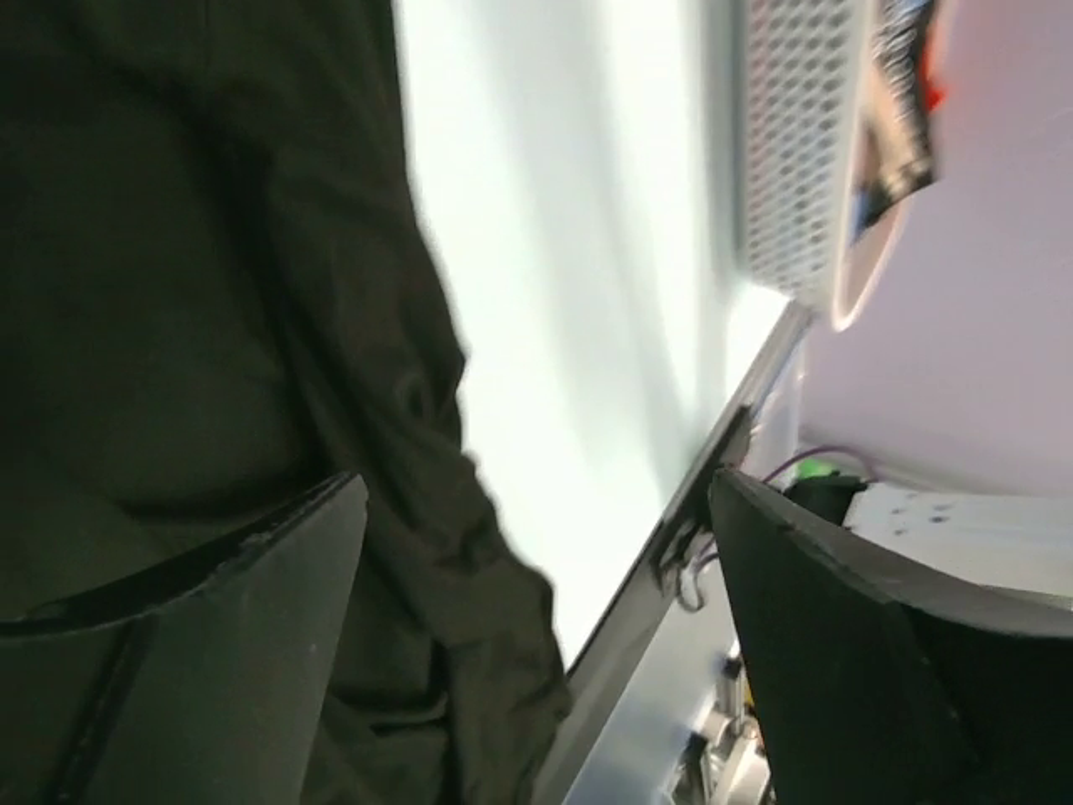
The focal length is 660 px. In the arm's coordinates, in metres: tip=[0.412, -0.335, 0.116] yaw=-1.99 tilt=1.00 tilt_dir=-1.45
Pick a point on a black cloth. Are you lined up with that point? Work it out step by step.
Black cloth: at (220, 336)
Spot straight below the gripper: (291, 390)
Gap right in the image ≈ -0.016 m
Gap up in the image ≈ 0.021 m
Image right, in the arm's axes = (cos(yaw), sin(yaw)) = (cos(-1.99), sin(-1.99)) = (-0.407, -0.913)
Image up, in the arm's axes = (-sin(yaw), cos(yaw)) = (0.913, -0.407)
Move = gap right * image right + gap up * image up = -0.016 * (-0.407, -0.913) + 0.021 * (0.913, -0.407) = (0.026, 0.006) m
Goal = tip + move = (0.412, -0.335) + (0.026, 0.006) = (0.438, -0.329) m
Length of the move = sqrt(0.026^2 + 0.006^2) = 0.027 m
Lined up (within 0.02 m)? 0.027 >= 0.02, so no
